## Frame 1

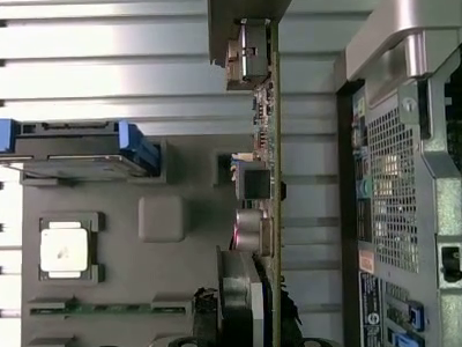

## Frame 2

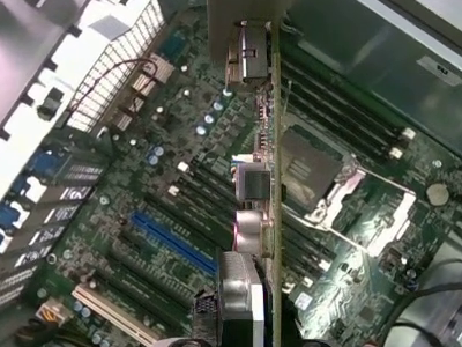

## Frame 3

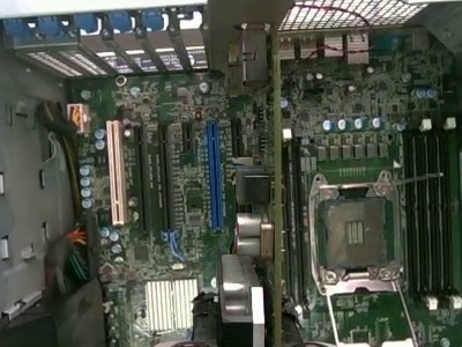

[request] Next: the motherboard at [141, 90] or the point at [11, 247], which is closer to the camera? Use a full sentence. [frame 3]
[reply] Between the motherboard at [141, 90] and the point at [11, 247], the one closer to the camera is the point at [11, 247].
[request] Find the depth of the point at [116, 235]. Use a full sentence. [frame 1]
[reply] The range from the camera to the point at [116, 235] is 42.1 cm.
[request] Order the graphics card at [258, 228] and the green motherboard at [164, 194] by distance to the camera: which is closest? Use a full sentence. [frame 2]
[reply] Of the green motherboard at [164, 194] and the graphics card at [258, 228], the one nearer the lens is the graphics card.
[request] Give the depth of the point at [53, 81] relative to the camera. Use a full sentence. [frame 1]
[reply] The point at [53, 81] has a depth from the camera of 44.0 cm.
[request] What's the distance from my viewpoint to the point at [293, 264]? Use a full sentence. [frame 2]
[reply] Seen from the camera, the point at [293, 264] lies at a depth of 40.4 cm.
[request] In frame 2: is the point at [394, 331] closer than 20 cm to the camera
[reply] nope
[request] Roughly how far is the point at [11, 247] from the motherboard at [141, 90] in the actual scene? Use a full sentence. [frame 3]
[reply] In the real scene, the point at [11, 247] and the motherboard at [141, 90] are separated by 17.0 cm, point to point.
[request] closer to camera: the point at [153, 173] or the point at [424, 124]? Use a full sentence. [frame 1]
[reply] Of the point at [153, 173] and the point at [424, 124], nearest the camera position is the point at [424, 124].
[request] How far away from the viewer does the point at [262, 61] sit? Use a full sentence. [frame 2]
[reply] Looking through the camera, the point at [262, 61] is about 12.9 cm away.
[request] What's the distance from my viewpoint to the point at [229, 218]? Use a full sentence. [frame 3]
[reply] The point at [229, 218] has a depth from the camera of 38.5 cm.
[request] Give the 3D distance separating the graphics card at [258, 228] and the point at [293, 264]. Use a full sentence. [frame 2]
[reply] Going straight from the graphics card at [258, 228] to the point at [293, 264] covers 27.3 cm.
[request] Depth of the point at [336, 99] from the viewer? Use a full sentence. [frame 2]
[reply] Measured from the camera, the point at [336, 99] is 40.9 cm away.
